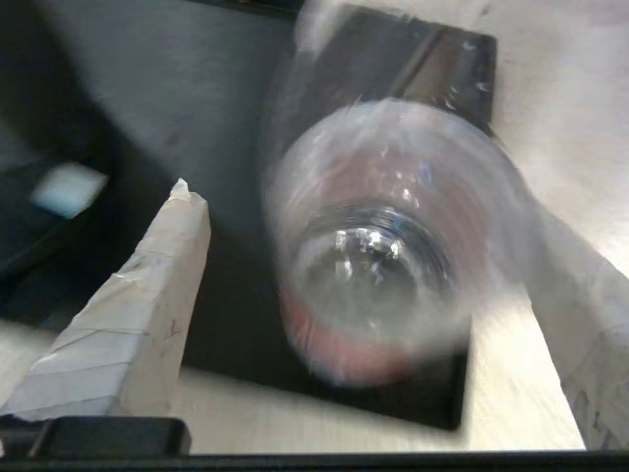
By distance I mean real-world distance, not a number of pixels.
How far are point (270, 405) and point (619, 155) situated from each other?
0.769 feet

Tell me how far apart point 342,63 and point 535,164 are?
0.126m

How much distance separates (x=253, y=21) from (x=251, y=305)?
177 millimetres

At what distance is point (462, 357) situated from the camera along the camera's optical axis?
0.193 meters

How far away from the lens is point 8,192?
6.46 inches

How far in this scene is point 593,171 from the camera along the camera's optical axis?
0.761ft

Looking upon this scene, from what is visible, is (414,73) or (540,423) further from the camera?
(414,73)

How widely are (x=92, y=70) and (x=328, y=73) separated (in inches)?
5.36

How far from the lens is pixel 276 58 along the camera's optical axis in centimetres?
25.2

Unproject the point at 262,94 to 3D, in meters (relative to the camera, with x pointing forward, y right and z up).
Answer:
(0.242, -0.030, 0.081)

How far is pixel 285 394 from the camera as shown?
0.190m

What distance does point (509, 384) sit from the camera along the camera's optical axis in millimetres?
190

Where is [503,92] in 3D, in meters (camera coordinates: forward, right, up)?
(0.250, 0.114, 0.087)

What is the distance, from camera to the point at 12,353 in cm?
19.6

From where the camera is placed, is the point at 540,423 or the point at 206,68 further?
the point at 206,68

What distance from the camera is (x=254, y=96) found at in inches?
9.52

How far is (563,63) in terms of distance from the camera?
0.260m

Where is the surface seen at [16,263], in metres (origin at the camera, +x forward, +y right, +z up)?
(0.195, -0.136, -0.013)

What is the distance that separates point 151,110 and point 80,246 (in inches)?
3.29

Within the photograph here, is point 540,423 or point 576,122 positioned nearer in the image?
point 540,423

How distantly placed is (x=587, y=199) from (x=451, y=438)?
0.147m
